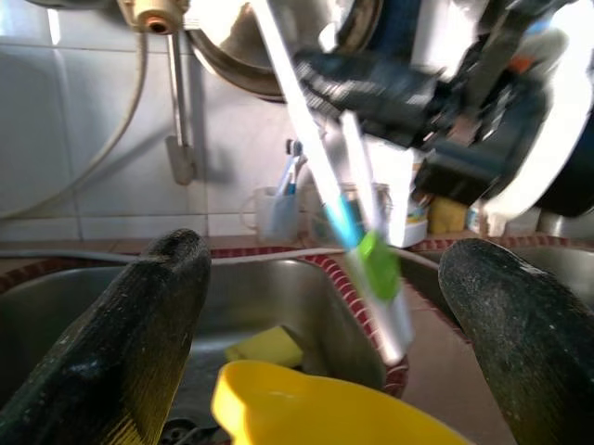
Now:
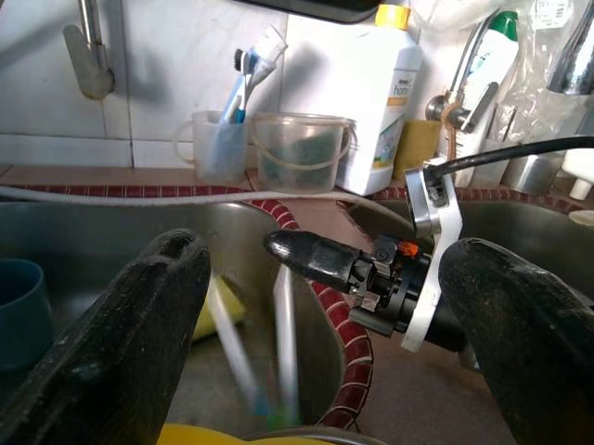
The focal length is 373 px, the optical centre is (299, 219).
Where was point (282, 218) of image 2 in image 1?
[330, 269]
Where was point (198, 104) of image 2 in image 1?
[258, 182]
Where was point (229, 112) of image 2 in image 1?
[283, 186]
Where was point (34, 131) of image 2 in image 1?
[137, 213]
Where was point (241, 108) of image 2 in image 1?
[293, 182]
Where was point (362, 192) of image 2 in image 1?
[400, 245]
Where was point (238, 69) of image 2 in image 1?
[288, 153]
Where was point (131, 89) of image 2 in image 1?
[207, 176]
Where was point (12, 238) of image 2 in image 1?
hidden
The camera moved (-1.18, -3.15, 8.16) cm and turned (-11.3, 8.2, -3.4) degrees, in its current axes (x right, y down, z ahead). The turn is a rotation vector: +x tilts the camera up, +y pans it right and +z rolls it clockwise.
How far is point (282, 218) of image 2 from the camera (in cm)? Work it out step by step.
In image 1: (330, 269)
Lens distortion: small
Without the rotation = (330, 269) rotated by (11.3, -8.2, 3.4) degrees = (276, 195)
Shift in y = 195 - 218 = -23 px
Pixels from centre = 195 - 219 = -24 px
Depth = (focal length * move down - pixels from centre * move ahead) / shift = (373 * (-3.15) - (-24) * 8.16) / (-23) = (-1174.95 - (-195.84)) / (-23) = -979.11 / (-23) = 42.6 cm
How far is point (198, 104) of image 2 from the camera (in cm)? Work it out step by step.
In image 1: (258, 182)
Lens distortion: small
Without the rotation = (258, 182) rotated by (11.3, -8.2, 3.4) degrees = (204, 99)
Shift in x = 204 - 198 = 6 px, too small to triangulate
Estimated depth ~ 48.8 cm
